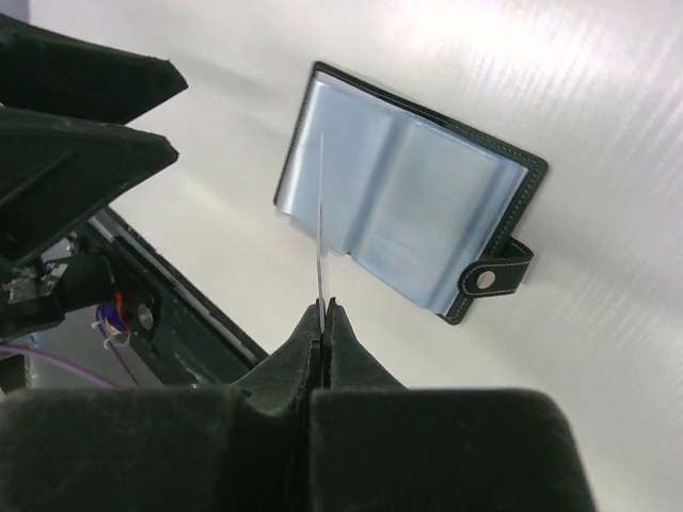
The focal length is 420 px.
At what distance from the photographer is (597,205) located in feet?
0.63

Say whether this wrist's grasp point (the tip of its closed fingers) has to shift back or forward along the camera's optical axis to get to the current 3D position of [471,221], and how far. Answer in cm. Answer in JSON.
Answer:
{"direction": "forward", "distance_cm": 7.3}

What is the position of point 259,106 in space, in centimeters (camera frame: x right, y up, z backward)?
(-6.2, 11.2, -30.7)

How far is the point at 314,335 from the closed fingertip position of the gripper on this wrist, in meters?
0.04

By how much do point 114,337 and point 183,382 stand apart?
152mm

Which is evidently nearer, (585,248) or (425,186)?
(585,248)

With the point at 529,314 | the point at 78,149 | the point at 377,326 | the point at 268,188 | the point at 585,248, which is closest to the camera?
the point at 78,149

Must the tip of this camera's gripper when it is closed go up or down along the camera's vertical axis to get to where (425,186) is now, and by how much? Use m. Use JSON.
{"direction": "up", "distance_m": 0.060}

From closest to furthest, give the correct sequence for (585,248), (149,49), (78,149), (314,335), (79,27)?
(314,335)
(78,149)
(585,248)
(149,49)
(79,27)

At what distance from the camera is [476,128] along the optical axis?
0.22 metres

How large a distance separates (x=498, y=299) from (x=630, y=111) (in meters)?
0.11

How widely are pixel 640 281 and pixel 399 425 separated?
203 mm

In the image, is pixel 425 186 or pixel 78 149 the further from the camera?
pixel 425 186

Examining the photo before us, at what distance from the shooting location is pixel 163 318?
0.46 m

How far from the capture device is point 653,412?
0.642 feet

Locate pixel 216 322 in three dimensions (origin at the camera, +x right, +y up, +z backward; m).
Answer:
(-0.125, -0.063, -0.407)

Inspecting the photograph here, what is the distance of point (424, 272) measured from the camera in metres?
0.24

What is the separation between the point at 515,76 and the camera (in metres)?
0.20

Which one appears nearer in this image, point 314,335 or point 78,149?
point 314,335

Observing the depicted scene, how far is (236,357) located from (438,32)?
31.5 cm

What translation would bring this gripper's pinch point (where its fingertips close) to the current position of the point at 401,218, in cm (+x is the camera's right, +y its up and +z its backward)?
(3.9, 4.3, -9.5)

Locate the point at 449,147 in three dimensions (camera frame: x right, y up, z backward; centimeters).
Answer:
(5.5, 5.8, -22.0)

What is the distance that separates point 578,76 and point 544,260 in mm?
87

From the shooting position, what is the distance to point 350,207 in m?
0.26

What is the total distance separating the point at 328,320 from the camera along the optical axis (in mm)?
126

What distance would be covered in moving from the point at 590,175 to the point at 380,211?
11.0cm

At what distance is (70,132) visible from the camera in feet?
0.50
